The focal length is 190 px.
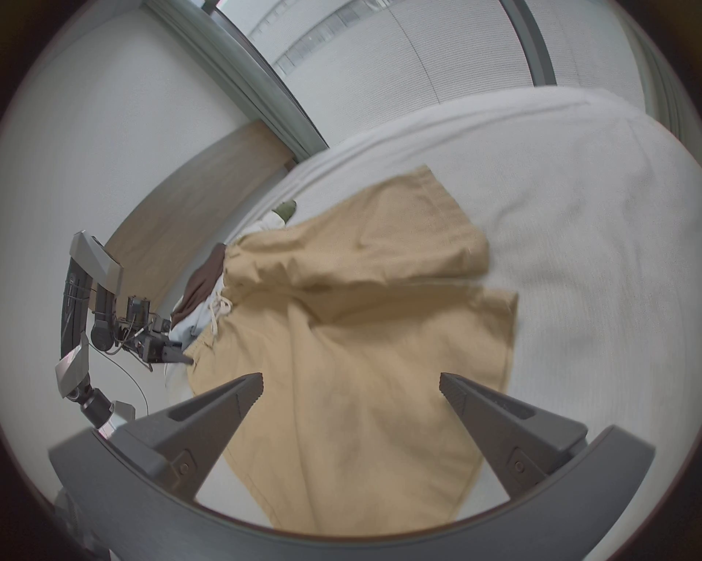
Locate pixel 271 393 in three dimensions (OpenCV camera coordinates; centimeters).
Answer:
(-8.3, 11.9, 17.3)

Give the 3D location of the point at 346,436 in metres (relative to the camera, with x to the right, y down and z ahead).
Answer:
(-0.003, 0.111, 0.113)

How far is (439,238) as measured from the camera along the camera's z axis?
16.6 cm

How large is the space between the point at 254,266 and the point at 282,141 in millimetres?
1346

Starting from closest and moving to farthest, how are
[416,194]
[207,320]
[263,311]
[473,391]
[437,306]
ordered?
[473,391] → [437,306] → [416,194] → [263,311] → [207,320]

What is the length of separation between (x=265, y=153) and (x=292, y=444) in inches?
56.78

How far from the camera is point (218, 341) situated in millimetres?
307

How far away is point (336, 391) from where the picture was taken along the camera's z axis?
138 mm

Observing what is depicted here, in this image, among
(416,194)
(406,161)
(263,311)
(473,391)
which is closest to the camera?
(473,391)

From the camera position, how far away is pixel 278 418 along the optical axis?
0.150 metres

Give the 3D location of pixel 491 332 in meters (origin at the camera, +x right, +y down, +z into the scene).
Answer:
(0.091, 0.033, 0.103)

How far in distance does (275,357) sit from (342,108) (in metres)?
1.354

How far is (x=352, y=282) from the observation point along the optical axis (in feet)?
0.507

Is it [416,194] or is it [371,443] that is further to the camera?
[416,194]

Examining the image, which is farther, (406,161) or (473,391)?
(406,161)

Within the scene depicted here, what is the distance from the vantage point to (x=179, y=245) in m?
0.720

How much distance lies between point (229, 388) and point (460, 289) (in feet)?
0.509

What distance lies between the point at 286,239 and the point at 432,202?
244 mm

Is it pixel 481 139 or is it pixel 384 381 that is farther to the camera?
pixel 481 139

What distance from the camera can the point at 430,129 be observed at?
0.391 m

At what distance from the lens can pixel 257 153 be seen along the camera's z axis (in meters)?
1.005

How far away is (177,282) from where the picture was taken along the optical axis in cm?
72.0

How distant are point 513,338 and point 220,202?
3.993 ft
